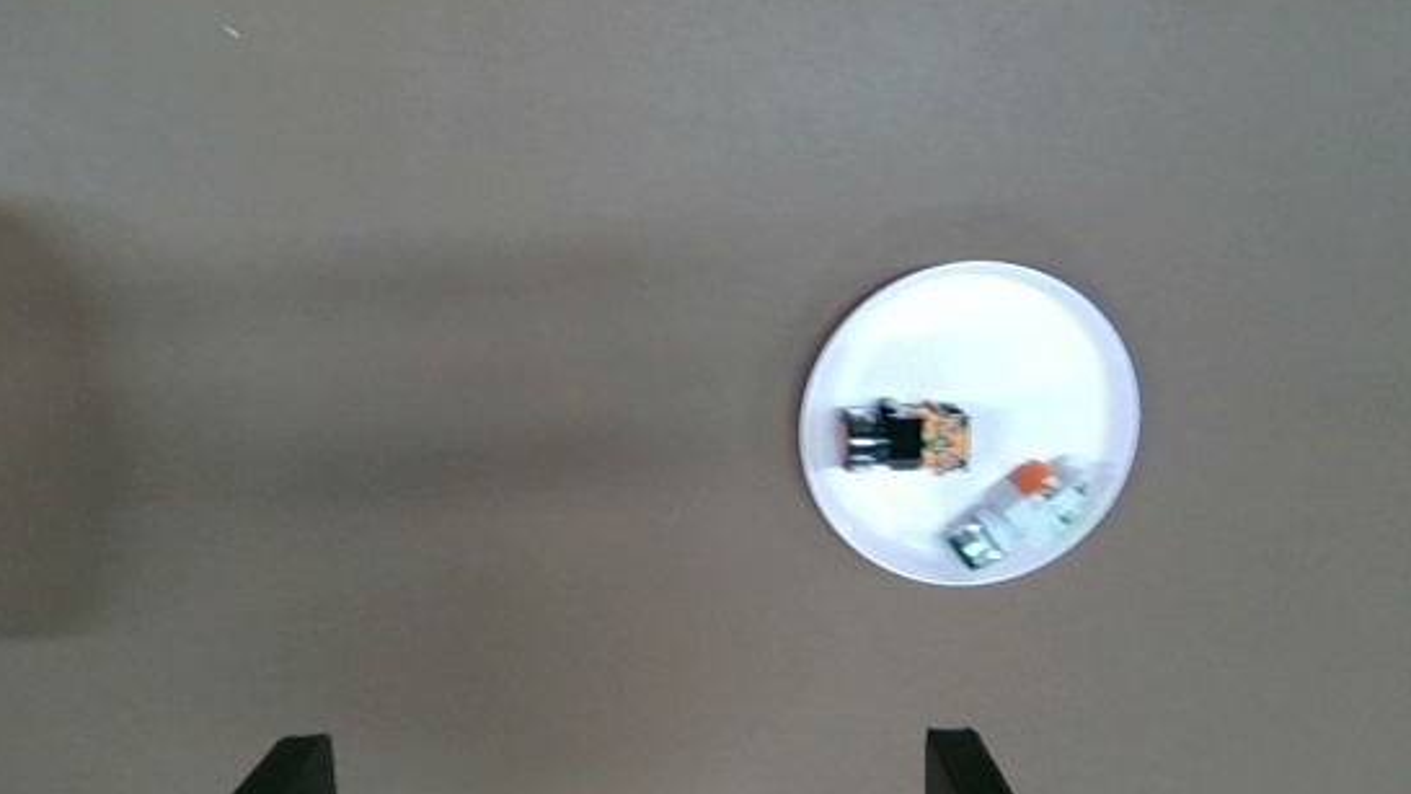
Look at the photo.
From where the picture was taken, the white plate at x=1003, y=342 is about 0.550 m away.
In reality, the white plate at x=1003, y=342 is 0.187 m wide.
